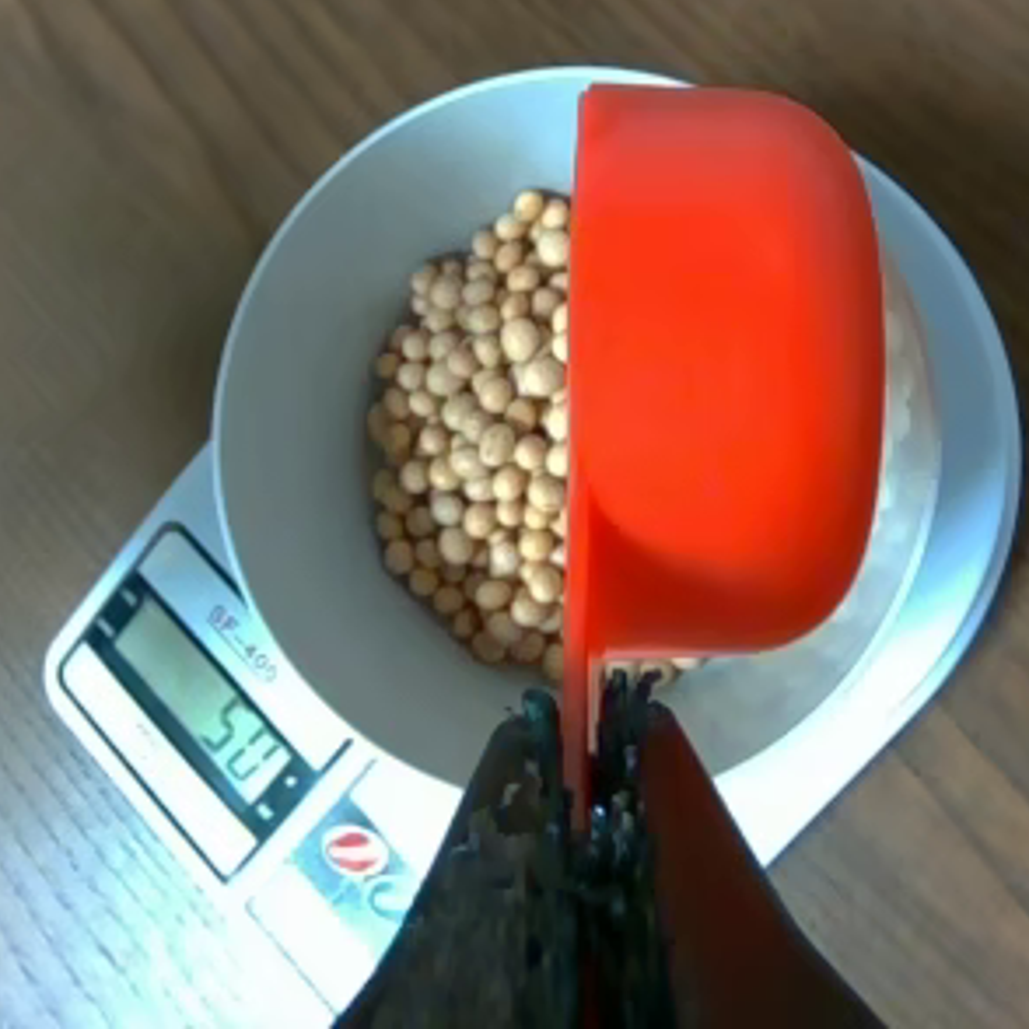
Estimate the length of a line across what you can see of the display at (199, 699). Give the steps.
Actual size ~ 5.0 cm
Endpoints: (131, 625), (272, 780)
Apparent size = sqrt((272 - 131)**2 + (780 - 625)**2) = 210 px
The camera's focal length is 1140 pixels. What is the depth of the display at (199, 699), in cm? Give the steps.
Depth = focal length * actual size / apparent size = 1140 * 5.0 / 210 = 27.1 cm
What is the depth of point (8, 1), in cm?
31.6
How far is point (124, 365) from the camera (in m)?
0.298
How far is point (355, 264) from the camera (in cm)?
21.1
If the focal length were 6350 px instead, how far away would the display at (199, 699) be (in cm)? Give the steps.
Depth = focal length * actual size / apparent size = 6350 * 5.0 / 210 = 151.2 cm
